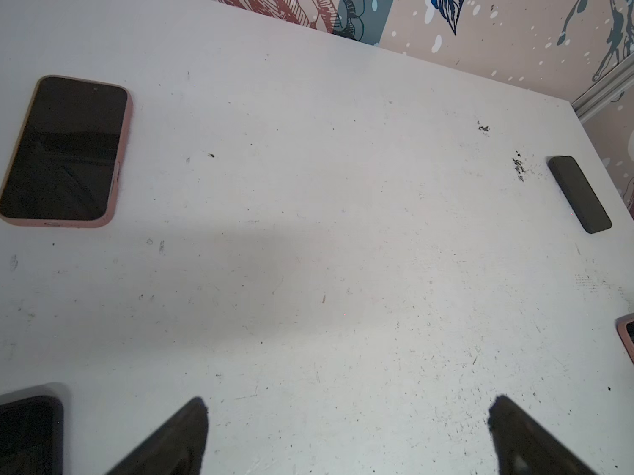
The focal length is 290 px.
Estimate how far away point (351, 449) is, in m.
0.25
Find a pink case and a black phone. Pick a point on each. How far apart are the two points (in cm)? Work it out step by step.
Pink case: pixel (32, 222), depth ≈ 23.1 cm
Black phone: pixel (567, 173), depth ≈ 54.1 cm
Difference across the image ≈ 68.2 cm
Depth difference = 54.1 − 23.1 = 31.0 cm
Total distance = √(difference across the image² + depth difference²) = √(68.2² + 31.0²) = 74.9 cm
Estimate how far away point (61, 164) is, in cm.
25.0
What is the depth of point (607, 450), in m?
0.34
